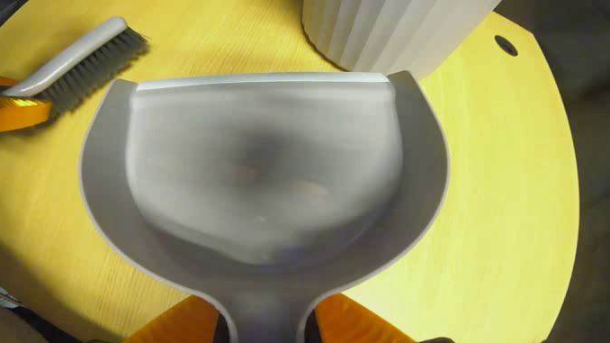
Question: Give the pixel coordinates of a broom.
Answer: (81, 63)

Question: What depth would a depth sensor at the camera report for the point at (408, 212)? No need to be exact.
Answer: It's about 0.15m away.

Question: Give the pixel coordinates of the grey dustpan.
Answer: (261, 178)

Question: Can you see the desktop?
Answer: yep

